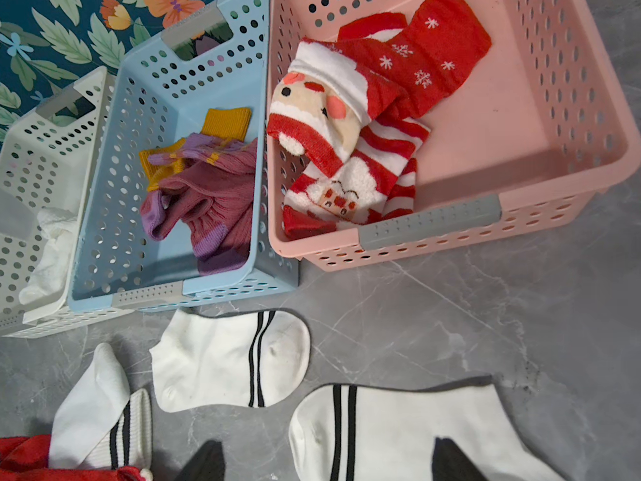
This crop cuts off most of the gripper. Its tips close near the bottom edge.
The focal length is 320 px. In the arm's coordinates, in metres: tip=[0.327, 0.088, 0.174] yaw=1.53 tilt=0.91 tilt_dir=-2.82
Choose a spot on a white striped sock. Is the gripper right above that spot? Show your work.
White striped sock: at (391, 441)
Spot straight below the gripper: (414, 427)
Error right in the image ≈ -0.017 m
Error up in the image ≈ -0.010 m
Image right, in the arm's axes = (cos(yaw), sin(yaw)) = (cos(1.53), sin(1.53)) = (0.041, 0.999)
Image up, in the arm's axes = (-sin(yaw), cos(yaw)) = (-0.999, 0.041)
Move = error right × image right + error up × image up = -0.017 × (0.041, 0.999) + (-0.010) × (-0.999, 0.041) = (0.009, -0.017) m
New position = tip + move = (0.327, 0.088) + (0.009, -0.017) = (0.336, 0.071) m
Length of the move = √(0.009² + (-0.017)²) = 0.019 m
Lined up (within 0.02 m)? 0.019 < 0.02, so yes
